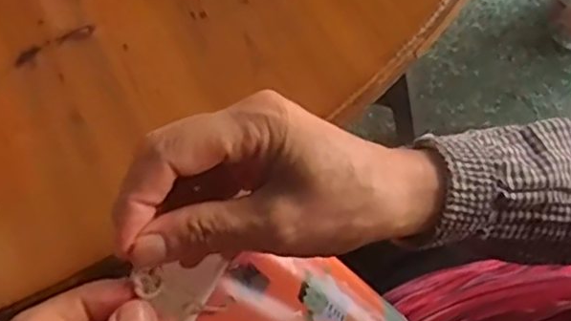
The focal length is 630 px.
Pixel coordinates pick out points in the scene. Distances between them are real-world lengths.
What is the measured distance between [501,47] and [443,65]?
0.449 ft

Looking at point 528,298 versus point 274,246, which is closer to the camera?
point 274,246

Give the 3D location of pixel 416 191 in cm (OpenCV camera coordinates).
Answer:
(5.8, 1.4, 27.5)

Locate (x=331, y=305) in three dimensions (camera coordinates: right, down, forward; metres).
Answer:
(0.026, 0.075, 0.348)

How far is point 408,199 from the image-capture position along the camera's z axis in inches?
10.71

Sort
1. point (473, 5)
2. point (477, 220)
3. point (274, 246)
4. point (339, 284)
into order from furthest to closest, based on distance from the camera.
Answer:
point (473, 5) → point (339, 284) → point (477, 220) → point (274, 246)

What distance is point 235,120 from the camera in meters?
0.253

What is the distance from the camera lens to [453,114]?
1.279 metres

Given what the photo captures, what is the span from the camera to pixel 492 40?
1.328 m

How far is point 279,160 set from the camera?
256 millimetres

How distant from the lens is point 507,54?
1.300 meters

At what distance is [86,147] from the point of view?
49.7cm

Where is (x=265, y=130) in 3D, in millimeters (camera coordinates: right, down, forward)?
(-7, -12, 254)

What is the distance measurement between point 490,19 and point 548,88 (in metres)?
0.219

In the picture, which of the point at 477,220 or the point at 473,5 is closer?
the point at 477,220

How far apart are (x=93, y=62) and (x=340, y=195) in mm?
328

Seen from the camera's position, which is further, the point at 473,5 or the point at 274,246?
the point at 473,5

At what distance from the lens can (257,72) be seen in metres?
0.489

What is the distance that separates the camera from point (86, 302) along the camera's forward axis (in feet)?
0.871

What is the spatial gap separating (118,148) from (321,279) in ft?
0.674

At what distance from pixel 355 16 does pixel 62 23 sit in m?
0.236

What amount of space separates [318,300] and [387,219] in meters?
0.094

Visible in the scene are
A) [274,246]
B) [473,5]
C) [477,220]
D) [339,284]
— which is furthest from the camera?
[473,5]
